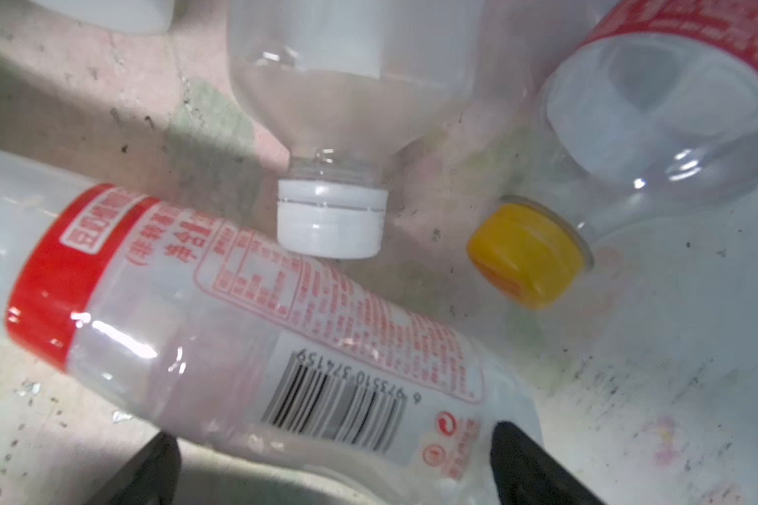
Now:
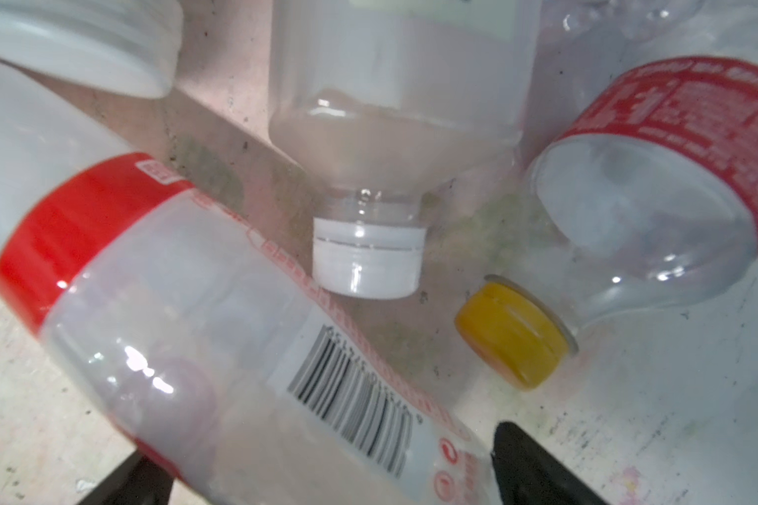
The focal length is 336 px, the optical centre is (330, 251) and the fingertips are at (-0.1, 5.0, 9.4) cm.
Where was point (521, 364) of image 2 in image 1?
[535, 278]
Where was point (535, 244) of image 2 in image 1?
[549, 176]
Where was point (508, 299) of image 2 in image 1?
[523, 216]
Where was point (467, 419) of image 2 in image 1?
[484, 369]
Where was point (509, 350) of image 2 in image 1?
[524, 266]
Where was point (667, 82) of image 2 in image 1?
out of view
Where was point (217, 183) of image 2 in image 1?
[229, 124]
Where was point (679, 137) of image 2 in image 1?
[694, 23]
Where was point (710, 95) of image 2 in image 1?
out of view
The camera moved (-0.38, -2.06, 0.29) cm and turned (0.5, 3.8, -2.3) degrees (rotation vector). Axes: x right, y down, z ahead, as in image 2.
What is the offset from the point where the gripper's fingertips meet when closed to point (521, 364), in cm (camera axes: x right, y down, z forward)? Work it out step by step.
Same point in image 1: (535, 278)
Lens distortion: small, but non-square pixels can throw off triangulation
Depth: about 9.6 cm
Right of the camera: about 5.4 cm
Down from the camera: about 3.0 cm
From the fingertips = (right, down, depth) - fingertips = (5.4, 3.0, 9.6) - (-0.1, 5.0, 9.4) = (5.5, -2.0, 0.2) cm
Is that point where the fingertips would close? no
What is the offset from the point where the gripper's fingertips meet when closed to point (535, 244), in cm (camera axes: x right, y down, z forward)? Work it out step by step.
Same point in image 1: (549, 176)
Lens distortion: small, but non-square pixels can throw off triangulation
Depth: about 14.1 cm
Right of the camera = (x - centre x) * depth / focal length = (535 - 330) * 14.1 / 336 = 8.6 cm
Down from the camera = (y - centre y) * depth / focal length = (244 - 251) * 14.1 / 336 = -0.3 cm
From the fingertips = (right, down, depth) - fingertips = (8.6, -0.3, 14.1) - (-0.1, 5.0, 9.4) = (8.7, -5.3, 4.7) cm
Is that point where the fingertips would close? no
